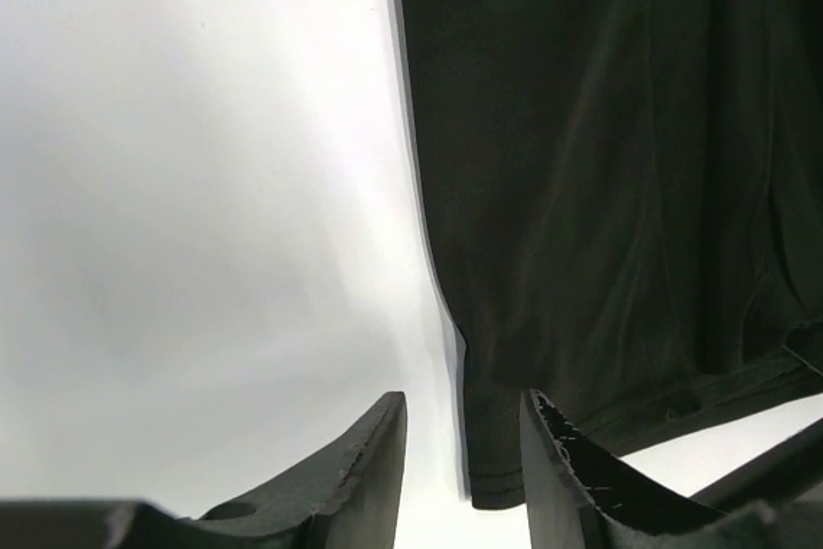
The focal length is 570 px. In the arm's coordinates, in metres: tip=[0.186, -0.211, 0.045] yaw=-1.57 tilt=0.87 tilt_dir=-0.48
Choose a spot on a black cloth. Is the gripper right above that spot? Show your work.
Black cloth: pixel (646, 163)
Spot straight below the gripper: (416, 385)
Gap right in the image ≈ 0.084 m
Gap up in the image ≈ 0.068 m
Image right, in the arm's axes = (cos(yaw), sin(yaw)) = (cos(-1.57), sin(-1.57)) = (0.001, -1.000)
Image up, in the arm's axes = (-sin(yaw), cos(yaw)) = (1.000, 0.001)
Move = gap right · image right + gap up · image up = 0.084 · (0.001, -1.000) + 0.068 · (1.000, 0.001) = (0.068, -0.084) m
New position = tip + move = (0.186, -0.211) + (0.068, -0.084) = (0.254, -0.295) m
Distance to move = √(0.068² + (-0.084)²) = 0.108 m
Lined up (within 0.02 m)? 0.108 ≥ 0.02, so no
